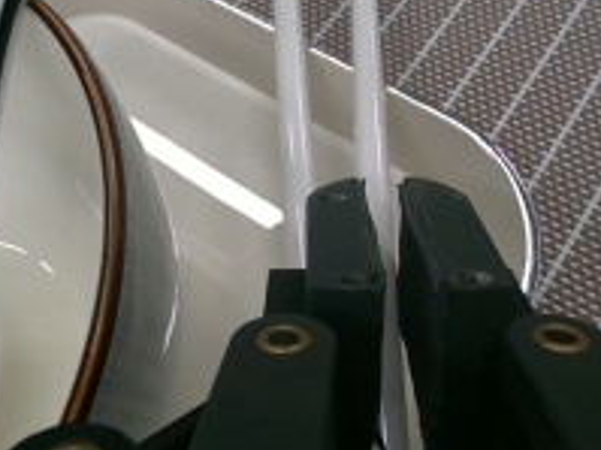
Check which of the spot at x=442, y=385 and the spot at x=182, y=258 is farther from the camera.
The spot at x=182, y=258

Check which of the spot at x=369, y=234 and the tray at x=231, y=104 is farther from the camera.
The tray at x=231, y=104

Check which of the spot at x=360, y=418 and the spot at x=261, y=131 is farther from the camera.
The spot at x=261, y=131

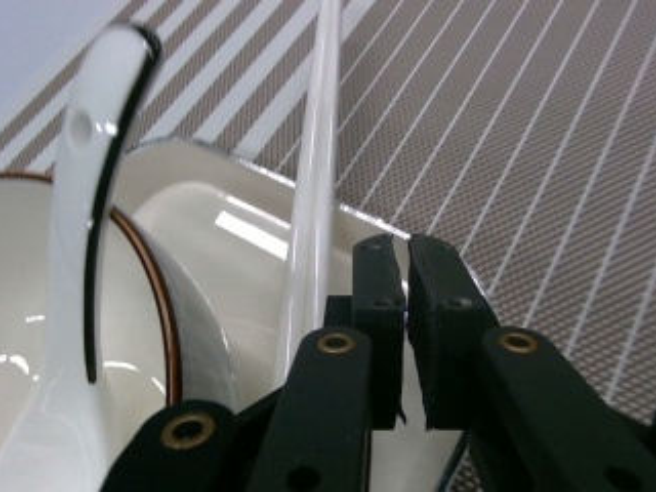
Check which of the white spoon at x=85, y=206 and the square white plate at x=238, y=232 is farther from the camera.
The square white plate

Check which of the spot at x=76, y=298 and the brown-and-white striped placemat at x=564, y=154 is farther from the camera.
The brown-and-white striped placemat at x=564, y=154

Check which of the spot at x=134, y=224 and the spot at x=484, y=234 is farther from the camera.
The spot at x=484, y=234

